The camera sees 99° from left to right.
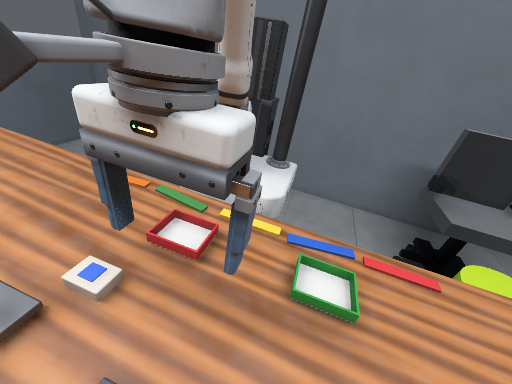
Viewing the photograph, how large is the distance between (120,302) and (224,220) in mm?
267

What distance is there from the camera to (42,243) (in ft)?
1.349

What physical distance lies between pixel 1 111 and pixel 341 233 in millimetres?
2959

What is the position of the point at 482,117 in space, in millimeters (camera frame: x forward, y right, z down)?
(1575, 1623, -534)

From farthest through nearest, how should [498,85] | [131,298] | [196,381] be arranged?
[498,85], [131,298], [196,381]

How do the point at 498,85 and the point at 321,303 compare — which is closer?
the point at 321,303

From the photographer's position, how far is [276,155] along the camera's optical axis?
775 mm

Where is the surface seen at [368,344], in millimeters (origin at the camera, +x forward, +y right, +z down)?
(355, 182, 246)

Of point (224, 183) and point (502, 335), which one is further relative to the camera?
point (502, 335)

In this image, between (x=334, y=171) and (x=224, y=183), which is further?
(x=334, y=171)

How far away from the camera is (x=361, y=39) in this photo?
1582 mm

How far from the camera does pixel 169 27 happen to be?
0.099 metres

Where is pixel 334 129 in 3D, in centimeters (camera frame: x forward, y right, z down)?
(191.4, 68.4, -54.4)

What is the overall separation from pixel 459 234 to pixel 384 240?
2.219 feet

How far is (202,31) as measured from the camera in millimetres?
104

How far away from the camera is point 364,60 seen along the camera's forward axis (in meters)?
1.632

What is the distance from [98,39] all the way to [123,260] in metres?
0.409

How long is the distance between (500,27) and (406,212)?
139.7 centimetres

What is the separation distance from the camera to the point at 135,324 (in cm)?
32.3

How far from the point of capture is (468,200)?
1443mm

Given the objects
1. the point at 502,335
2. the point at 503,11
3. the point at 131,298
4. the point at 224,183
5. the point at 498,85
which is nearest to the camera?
the point at 224,183

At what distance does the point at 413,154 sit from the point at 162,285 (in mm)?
2103

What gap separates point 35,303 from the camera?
0.304 metres
